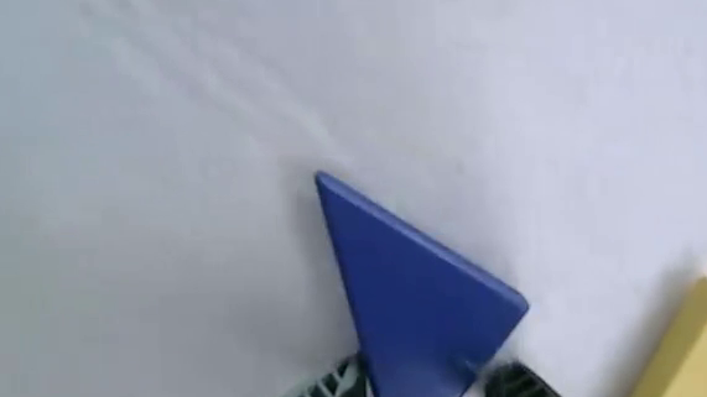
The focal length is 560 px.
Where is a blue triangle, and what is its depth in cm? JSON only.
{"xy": [433, 317], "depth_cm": 10.9}
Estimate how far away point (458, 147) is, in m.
0.104
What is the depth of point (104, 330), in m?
0.116
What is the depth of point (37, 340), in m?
0.116
